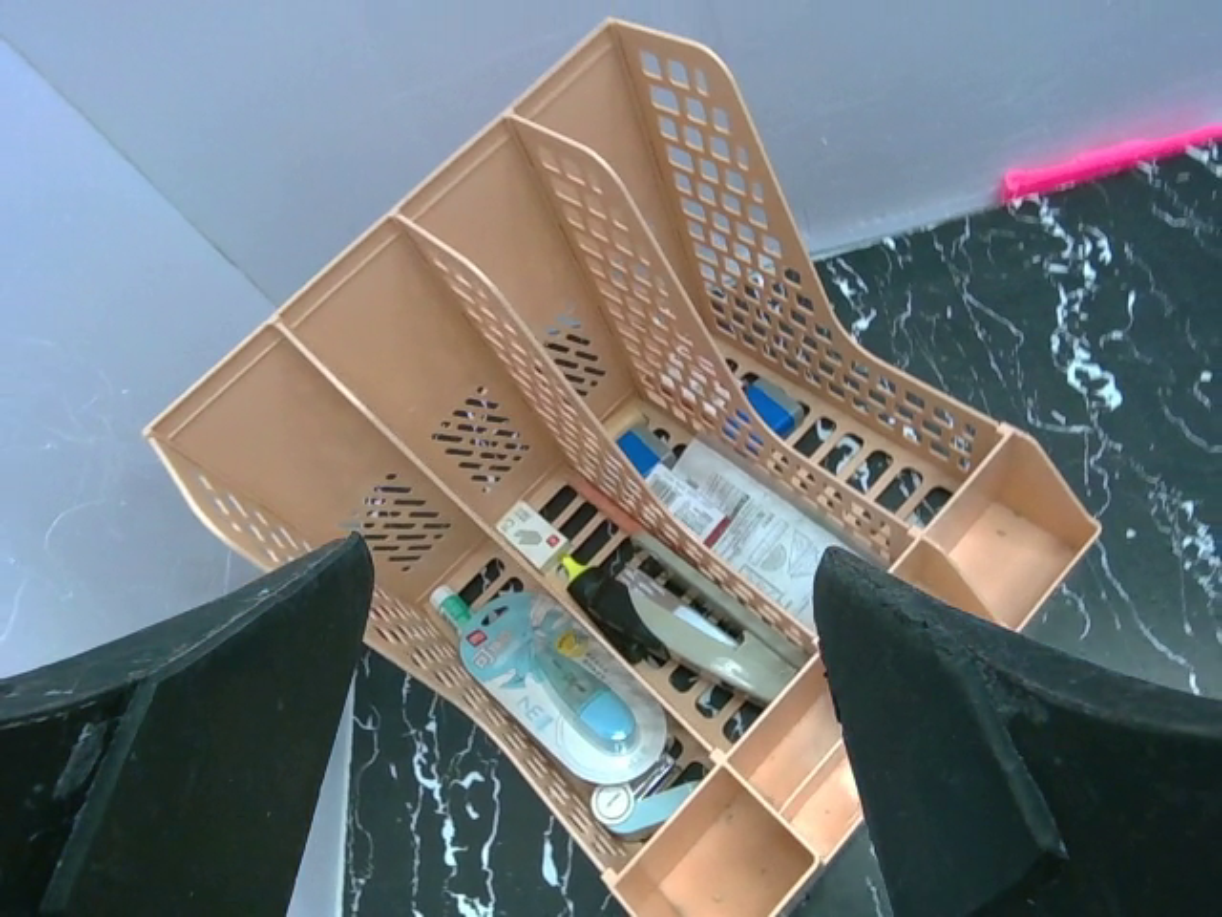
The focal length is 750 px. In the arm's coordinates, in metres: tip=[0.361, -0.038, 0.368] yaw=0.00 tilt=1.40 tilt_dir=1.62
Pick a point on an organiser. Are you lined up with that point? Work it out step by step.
Organiser: at (600, 272)
Spot straight below the gripper: (768, 781)
Offset right in the picture ≈ -0.057 m
Offset up in the picture ≈ 0.276 m
Picture right, in the arm's axes = (cos(yaw), sin(yaw)) = (cos(0.00), sin(0.00)) = (1.000, 0.000)
Picture up, in the arm's axes = (-sin(yaw), cos(yaw)) = (0.000, 1.000)
Move = offset right · picture right + offset up · picture up = -0.057 · (1.000, 0.000) + 0.276 · (0.000, 1.000) = (-0.057, 0.276) m
New position = tip + move = (0.361, -0.038) + (-0.057, 0.276) = (0.304, 0.238) m
Length of the move = √((-0.057)² + 0.276²) = 0.282 m
Lined up (within 0.02 m)? 0.282 ≥ 0.02, so no
